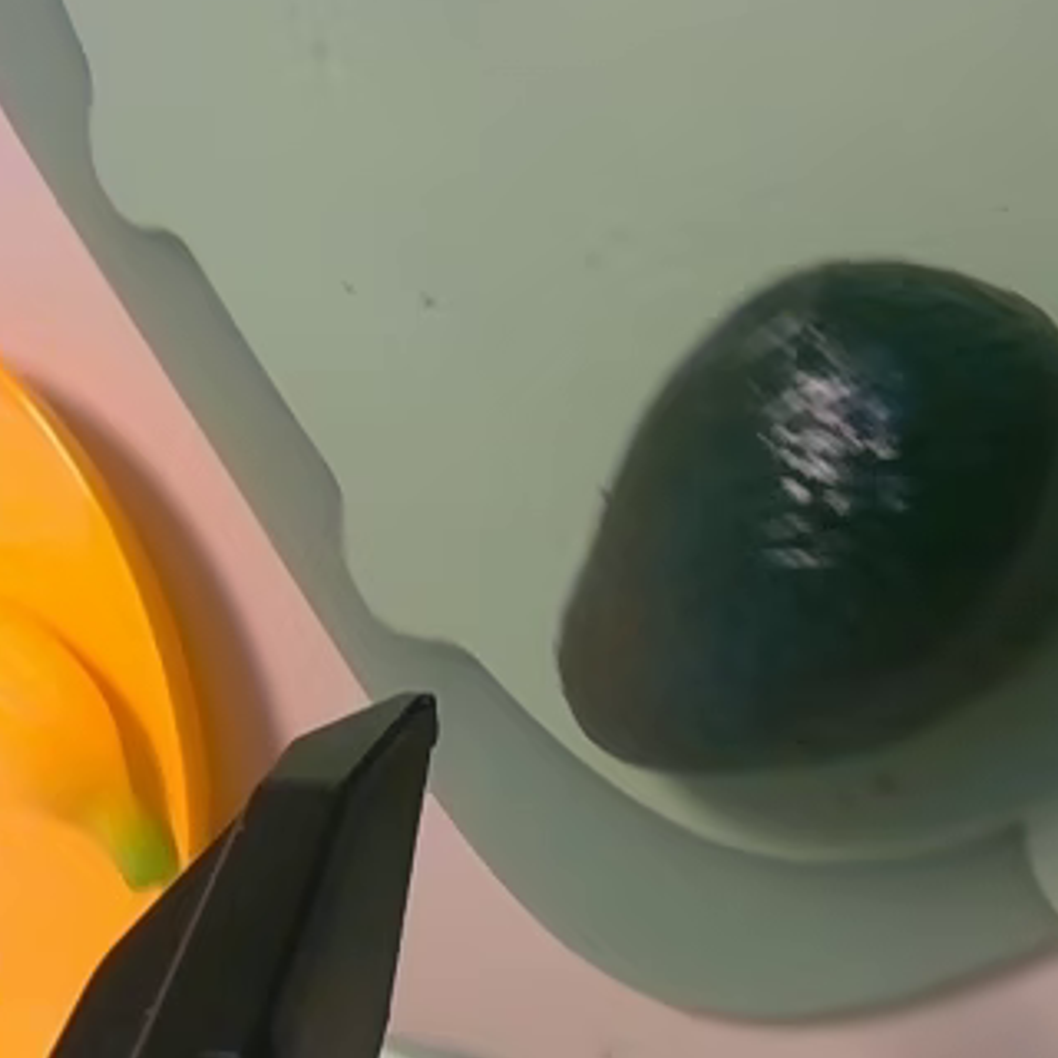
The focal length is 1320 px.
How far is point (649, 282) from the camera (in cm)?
21.3
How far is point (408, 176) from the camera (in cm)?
23.2
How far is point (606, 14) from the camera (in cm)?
20.9
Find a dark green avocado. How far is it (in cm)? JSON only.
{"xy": [848, 507], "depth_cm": 14.0}
